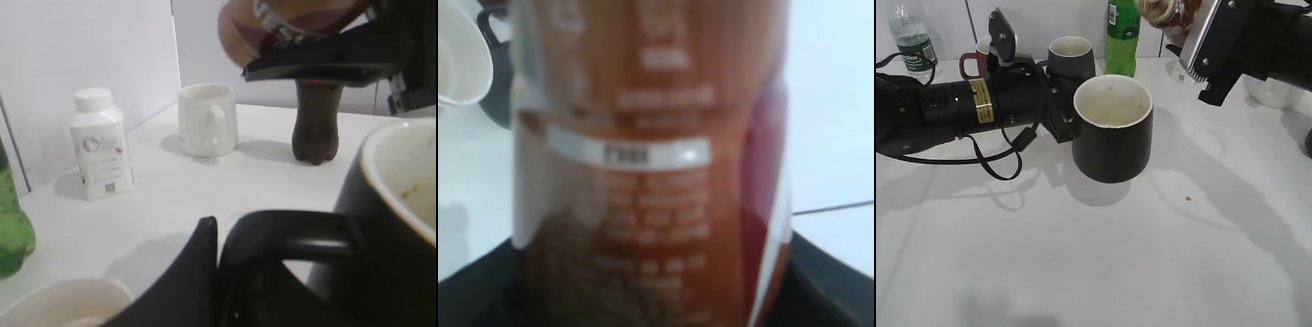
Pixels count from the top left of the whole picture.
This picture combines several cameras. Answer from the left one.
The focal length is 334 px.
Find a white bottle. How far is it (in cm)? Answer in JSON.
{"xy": [101, 143], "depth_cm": 37.6}
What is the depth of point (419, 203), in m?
0.110
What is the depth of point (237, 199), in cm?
39.0
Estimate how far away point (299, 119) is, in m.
0.452
